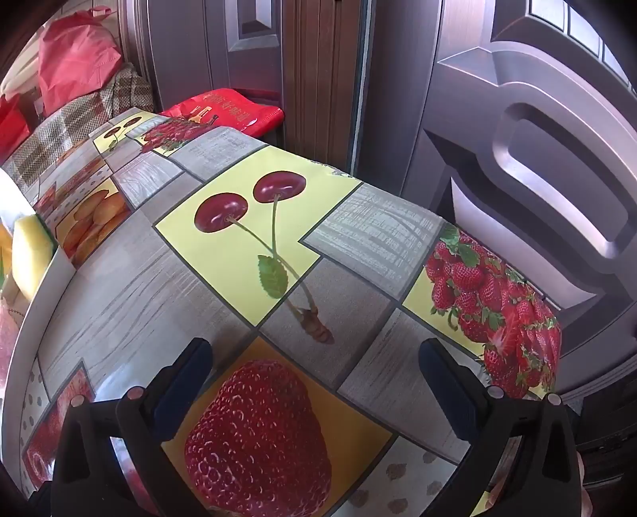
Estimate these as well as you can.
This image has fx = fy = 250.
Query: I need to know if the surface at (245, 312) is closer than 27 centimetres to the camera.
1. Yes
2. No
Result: 1
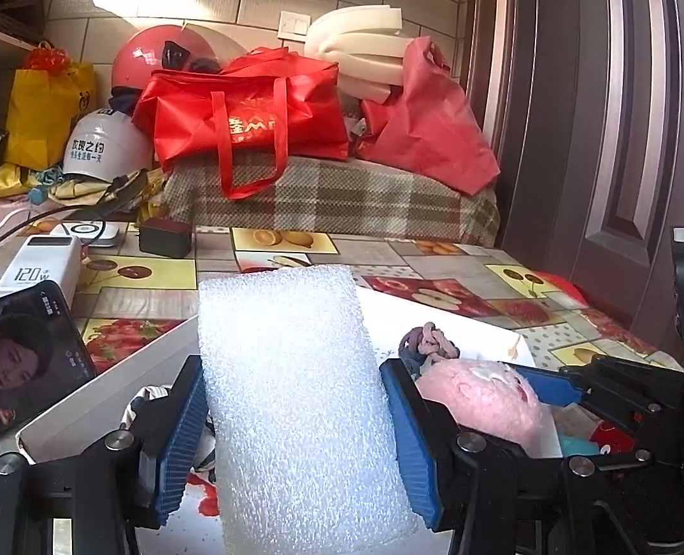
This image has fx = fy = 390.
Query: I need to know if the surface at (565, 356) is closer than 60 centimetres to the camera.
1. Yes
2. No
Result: 1
